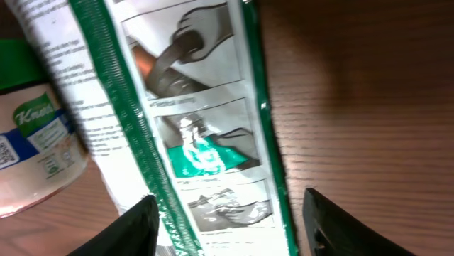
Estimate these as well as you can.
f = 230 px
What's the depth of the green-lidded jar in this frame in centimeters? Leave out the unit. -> 11.8
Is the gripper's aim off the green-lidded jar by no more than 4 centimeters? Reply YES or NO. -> NO
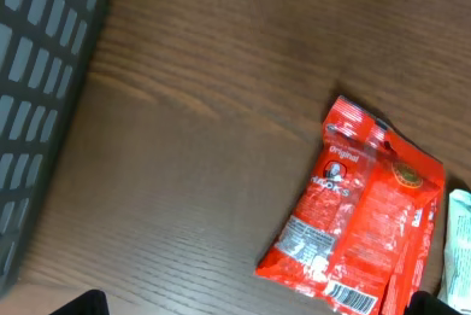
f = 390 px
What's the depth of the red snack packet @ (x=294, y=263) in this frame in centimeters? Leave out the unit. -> 32.1
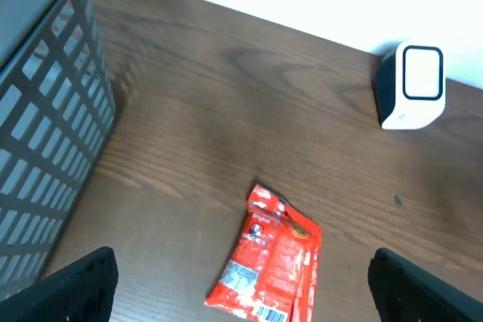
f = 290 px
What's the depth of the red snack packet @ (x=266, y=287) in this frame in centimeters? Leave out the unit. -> 36.2
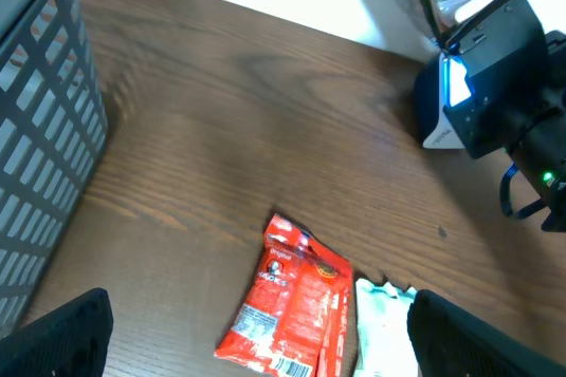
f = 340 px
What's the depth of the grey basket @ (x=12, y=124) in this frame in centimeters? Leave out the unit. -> 20.0
